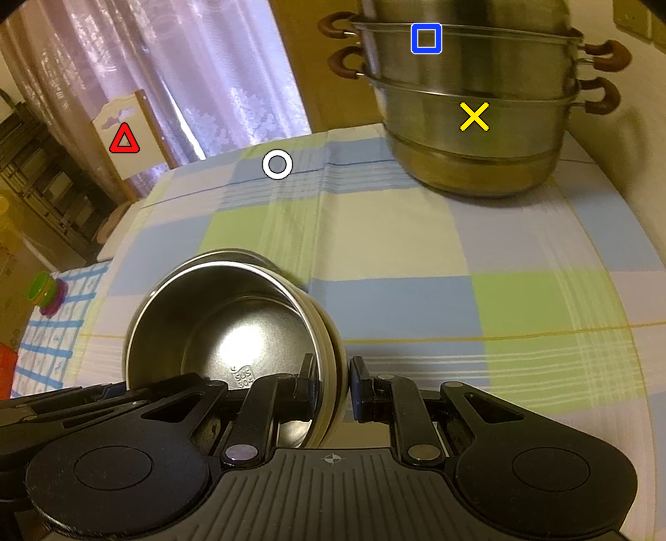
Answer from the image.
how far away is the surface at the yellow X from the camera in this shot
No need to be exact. 25 centimeters
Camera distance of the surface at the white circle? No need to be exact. 51 centimeters
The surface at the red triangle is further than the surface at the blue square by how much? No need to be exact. 88 centimeters
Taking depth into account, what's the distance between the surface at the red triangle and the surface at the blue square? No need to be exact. 145 centimeters
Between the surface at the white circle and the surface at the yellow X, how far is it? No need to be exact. 36 centimeters
